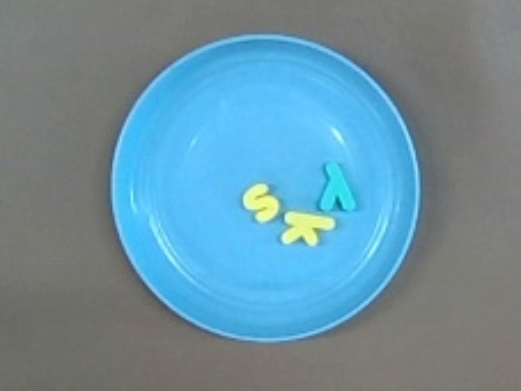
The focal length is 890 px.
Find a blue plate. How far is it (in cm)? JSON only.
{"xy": [260, 109], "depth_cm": 58.5}
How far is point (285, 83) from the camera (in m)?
0.583
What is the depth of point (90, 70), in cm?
58.4
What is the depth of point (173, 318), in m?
0.607
